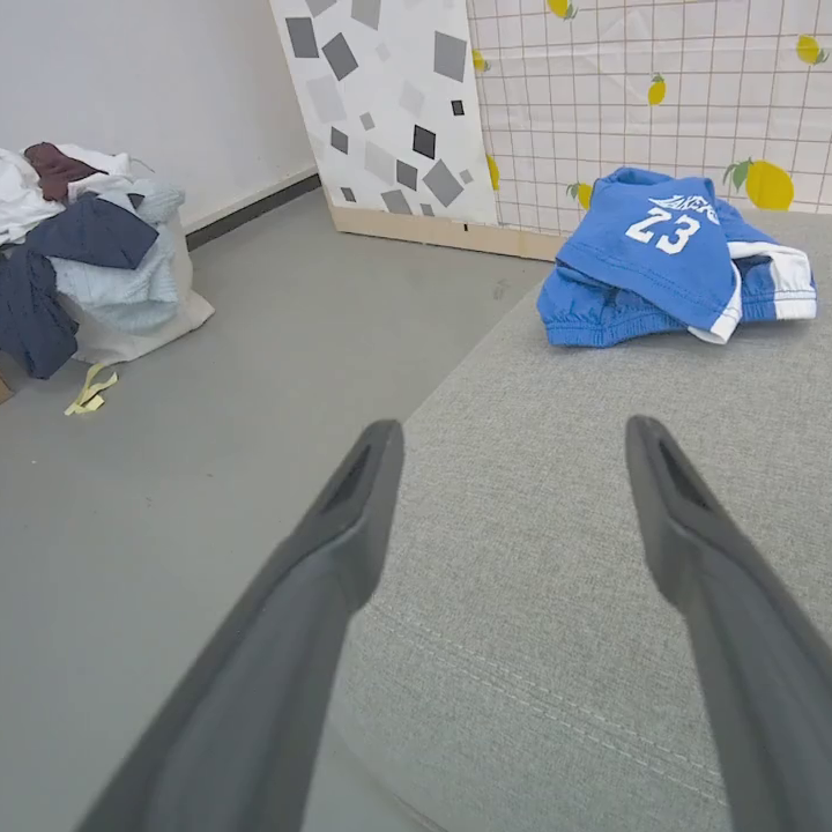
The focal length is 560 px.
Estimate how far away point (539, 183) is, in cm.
119.3
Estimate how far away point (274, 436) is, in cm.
97.7
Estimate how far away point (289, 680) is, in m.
0.063
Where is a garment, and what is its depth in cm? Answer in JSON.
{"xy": [670, 267], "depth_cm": 37.1}
